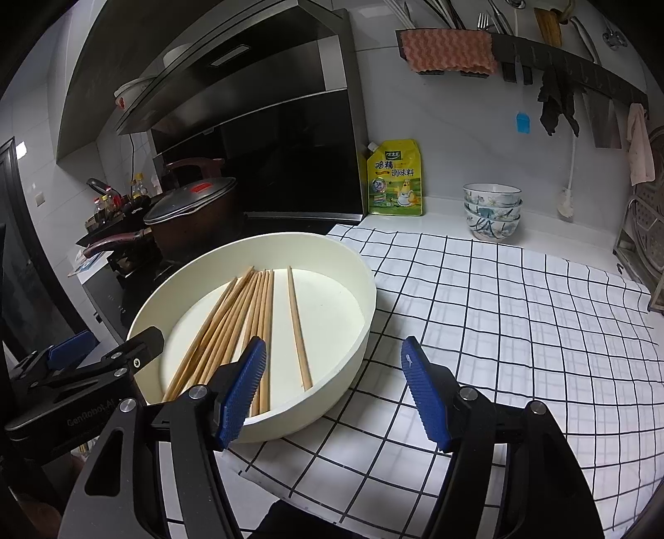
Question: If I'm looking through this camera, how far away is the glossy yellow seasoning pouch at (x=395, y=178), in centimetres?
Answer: About 52.8 cm.

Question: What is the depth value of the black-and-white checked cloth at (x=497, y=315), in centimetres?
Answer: About 27.8 cm.

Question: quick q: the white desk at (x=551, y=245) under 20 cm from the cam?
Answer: No.

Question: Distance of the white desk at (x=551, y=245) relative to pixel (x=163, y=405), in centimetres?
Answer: About 62.5 cm.

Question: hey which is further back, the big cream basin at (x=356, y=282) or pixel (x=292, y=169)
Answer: Pixel (x=292, y=169).

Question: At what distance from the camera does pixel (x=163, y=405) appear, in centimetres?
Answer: About 6.9 cm.

